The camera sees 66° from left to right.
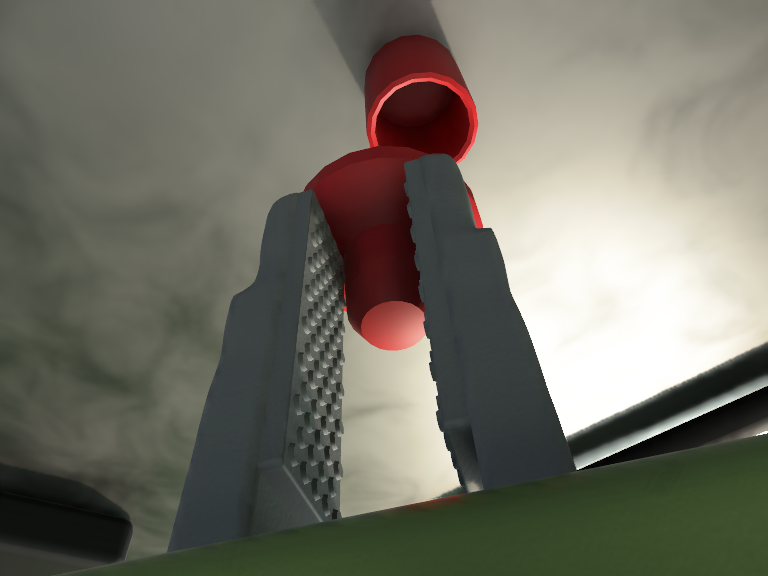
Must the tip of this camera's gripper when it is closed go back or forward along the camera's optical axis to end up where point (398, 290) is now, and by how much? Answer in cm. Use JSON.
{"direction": "back", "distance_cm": 2.5}

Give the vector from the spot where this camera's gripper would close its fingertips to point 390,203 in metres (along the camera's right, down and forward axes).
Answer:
(0.005, 0.006, -0.011)

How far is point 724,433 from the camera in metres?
0.362

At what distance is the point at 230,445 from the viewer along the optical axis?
0.075 meters

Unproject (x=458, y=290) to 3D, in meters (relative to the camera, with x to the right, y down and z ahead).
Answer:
(0.011, 0.000, 0.086)

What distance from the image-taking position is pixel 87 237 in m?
0.283

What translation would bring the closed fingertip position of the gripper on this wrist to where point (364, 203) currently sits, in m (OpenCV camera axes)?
(-0.001, 0.006, -0.011)

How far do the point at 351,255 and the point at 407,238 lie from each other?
0.013 metres

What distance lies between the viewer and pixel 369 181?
0.430ft

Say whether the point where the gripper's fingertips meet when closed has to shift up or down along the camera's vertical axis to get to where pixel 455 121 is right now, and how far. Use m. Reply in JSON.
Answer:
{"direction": "up", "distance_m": 0.040}

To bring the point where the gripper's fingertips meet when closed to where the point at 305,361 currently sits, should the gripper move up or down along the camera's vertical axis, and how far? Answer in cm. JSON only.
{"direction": "down", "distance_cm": 3.7}

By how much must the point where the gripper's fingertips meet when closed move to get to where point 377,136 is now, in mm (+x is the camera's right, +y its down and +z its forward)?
(1, -31, 73)

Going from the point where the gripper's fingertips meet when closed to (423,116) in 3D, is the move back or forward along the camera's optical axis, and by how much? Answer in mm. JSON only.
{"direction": "forward", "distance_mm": 105}

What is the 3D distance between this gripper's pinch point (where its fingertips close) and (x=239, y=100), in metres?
0.127

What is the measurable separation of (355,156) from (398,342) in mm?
44

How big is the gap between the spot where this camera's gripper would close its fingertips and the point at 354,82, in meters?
0.115

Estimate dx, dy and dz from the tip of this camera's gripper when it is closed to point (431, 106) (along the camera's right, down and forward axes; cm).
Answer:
(2.3, -5.1, 10.3)

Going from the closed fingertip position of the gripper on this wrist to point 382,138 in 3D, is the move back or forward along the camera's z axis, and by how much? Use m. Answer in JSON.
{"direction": "forward", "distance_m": 0.081}

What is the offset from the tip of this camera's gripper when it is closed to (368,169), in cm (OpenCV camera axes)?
(0.0, -0.1, -1.3)

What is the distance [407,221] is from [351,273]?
0.72 inches
